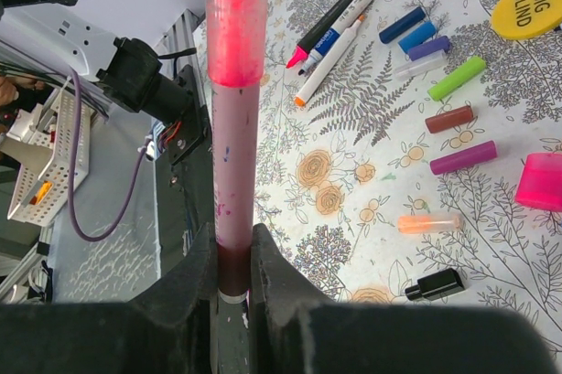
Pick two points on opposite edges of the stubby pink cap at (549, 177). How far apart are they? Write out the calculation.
Physical size ≈ 3.3 cm
Edges: (540, 208), (557, 153)
Size in pixels = √((557 - 540)² + (208 - 153)²) = 58 px
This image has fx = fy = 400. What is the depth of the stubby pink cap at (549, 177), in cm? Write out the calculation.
Distance from the camera = focal length · physical size / size in pixels = 400 · 3.3 / 58 = 22.8 cm
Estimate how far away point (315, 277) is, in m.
0.329
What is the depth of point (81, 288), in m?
0.650
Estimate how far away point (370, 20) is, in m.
0.404
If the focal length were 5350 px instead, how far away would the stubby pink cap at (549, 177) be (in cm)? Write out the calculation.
Distance from the camera = focal length · physical size / size in pixels = 5350 · 3.3 / 58 = 304.4 cm
